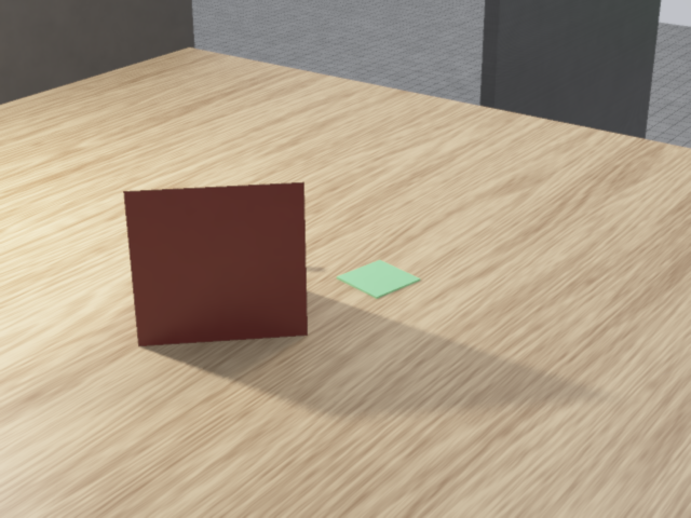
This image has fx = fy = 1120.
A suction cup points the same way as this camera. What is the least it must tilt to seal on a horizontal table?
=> 65 degrees
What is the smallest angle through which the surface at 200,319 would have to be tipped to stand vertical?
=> 0 degrees
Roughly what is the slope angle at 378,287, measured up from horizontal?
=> 0 degrees
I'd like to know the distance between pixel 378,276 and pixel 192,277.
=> 0.20 metres
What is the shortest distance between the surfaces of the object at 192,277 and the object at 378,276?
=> 0.04 metres
